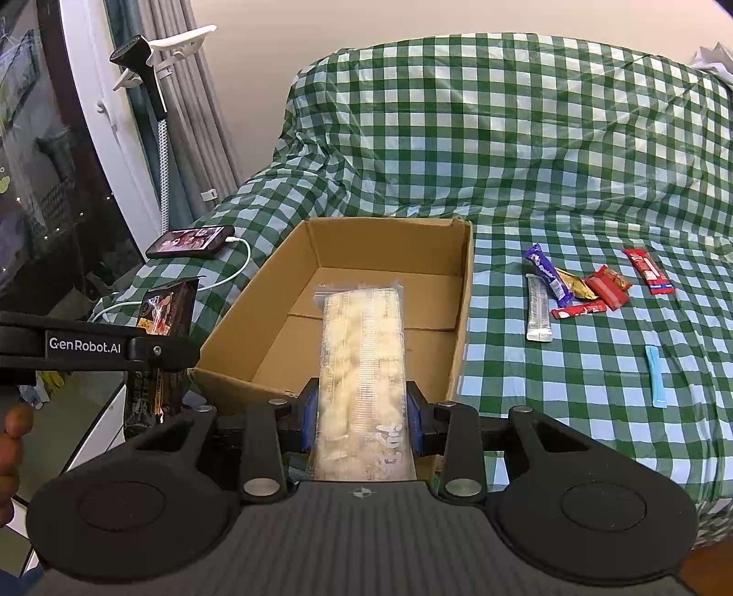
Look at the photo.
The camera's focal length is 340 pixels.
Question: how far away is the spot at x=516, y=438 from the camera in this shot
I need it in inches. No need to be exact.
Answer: ~3 in

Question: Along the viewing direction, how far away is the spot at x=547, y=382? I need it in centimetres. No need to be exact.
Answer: ~38 cm

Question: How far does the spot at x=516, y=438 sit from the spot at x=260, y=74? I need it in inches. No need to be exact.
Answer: ~45 in

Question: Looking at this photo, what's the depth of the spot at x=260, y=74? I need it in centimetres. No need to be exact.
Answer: ~85 cm

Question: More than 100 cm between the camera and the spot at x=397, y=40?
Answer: No

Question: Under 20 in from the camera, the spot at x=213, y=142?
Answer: No

